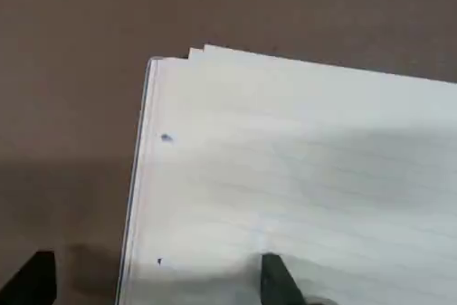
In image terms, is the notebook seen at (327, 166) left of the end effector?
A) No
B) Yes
A
